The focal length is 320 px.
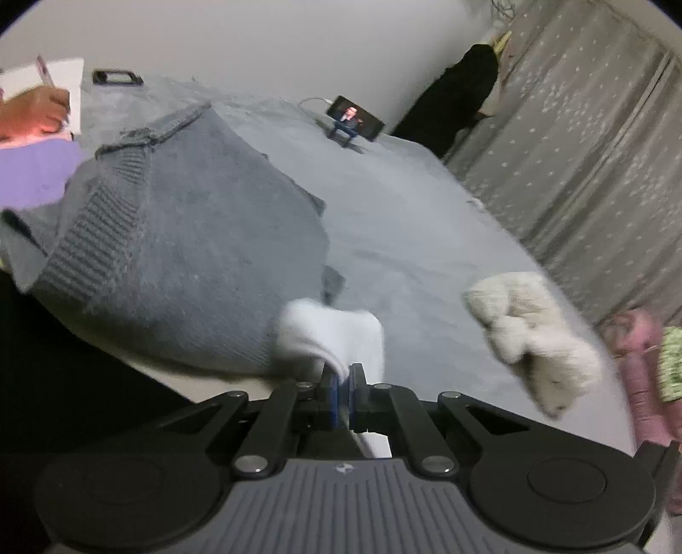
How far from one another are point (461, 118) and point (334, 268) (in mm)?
2376

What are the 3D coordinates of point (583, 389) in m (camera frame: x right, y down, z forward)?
(0.372, 0.149, 0.371)

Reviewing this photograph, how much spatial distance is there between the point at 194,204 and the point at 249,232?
0.038 meters

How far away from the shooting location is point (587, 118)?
1519 millimetres

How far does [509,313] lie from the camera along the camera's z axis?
1.566ft

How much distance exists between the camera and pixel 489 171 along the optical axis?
212.1 centimetres

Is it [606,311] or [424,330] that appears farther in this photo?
[606,311]

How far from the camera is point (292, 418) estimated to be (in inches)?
3.35

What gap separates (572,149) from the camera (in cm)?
167.3

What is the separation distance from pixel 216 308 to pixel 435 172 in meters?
1.252

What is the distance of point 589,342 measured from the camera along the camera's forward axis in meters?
0.962

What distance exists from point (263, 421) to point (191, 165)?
0.418ft

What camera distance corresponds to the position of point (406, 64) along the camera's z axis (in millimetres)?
1671

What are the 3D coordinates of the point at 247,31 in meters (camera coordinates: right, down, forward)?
(-0.415, -1.121, 0.958)

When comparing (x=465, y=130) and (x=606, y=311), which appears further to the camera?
(x=465, y=130)

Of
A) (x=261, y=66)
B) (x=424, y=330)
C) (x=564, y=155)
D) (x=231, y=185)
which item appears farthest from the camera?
(x=564, y=155)

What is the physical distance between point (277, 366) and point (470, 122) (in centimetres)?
263.6

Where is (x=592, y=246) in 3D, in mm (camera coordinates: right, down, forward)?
(1817, -344, 1766)

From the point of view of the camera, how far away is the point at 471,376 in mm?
358

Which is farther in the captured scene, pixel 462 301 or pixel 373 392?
pixel 462 301

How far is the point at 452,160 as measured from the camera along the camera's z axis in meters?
2.287

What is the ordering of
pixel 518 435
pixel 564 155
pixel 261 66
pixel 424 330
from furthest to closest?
pixel 564 155 > pixel 261 66 > pixel 424 330 > pixel 518 435

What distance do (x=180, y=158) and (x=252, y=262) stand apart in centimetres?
6.6
